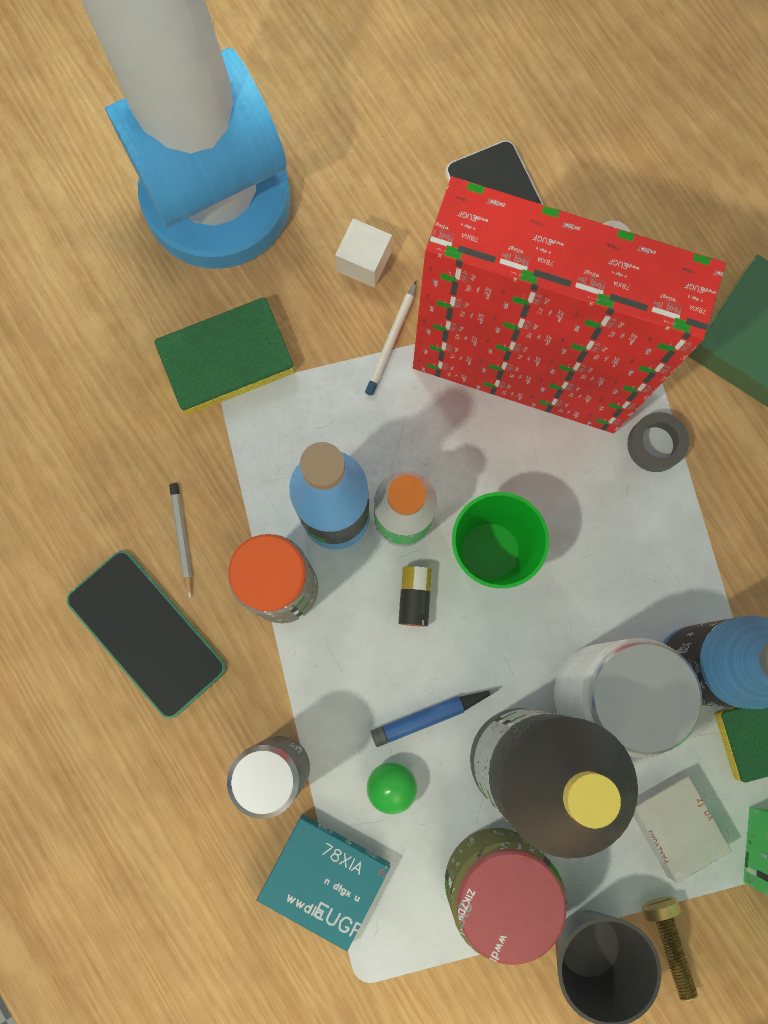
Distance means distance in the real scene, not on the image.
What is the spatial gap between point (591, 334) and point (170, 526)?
0.412 m

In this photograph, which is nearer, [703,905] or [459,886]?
[459,886]

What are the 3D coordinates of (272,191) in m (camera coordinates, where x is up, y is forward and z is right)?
(0.289, 0.949, -0.100)

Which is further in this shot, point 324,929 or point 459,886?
point 324,929

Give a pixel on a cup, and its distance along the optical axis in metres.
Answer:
[500, 540], 0.930 metres

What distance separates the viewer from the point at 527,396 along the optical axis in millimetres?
926

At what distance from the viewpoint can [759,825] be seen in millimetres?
870

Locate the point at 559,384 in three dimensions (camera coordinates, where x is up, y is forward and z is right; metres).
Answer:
(0.105, 0.867, 0.145)

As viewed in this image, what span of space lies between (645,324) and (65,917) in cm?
66.6

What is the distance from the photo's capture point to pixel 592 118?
99.9cm

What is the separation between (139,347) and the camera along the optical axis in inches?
37.84

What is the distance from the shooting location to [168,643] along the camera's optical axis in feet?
2.988

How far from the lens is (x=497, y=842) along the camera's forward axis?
2.669 feet

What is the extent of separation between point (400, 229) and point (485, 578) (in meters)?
0.335

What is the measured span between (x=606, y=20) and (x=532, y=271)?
466 mm

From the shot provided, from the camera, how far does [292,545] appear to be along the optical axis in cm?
79.1

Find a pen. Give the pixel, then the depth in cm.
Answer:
(390, 341), 95.5 cm

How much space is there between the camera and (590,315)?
2.327ft

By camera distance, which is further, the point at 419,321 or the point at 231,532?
the point at 231,532
